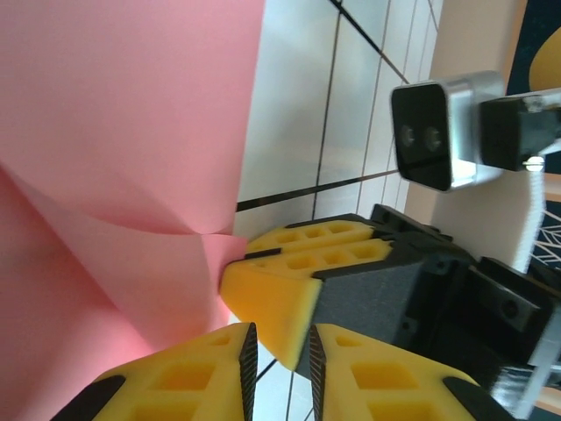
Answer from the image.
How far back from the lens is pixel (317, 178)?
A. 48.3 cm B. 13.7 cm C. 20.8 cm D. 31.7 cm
C
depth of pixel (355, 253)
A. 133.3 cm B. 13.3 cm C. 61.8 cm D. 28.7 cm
B
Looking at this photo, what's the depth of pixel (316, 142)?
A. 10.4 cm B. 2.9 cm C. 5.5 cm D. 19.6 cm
D
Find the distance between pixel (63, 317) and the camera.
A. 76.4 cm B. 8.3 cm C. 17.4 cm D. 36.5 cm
B
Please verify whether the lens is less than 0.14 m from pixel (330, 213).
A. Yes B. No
B
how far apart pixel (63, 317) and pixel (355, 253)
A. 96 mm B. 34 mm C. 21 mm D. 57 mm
A
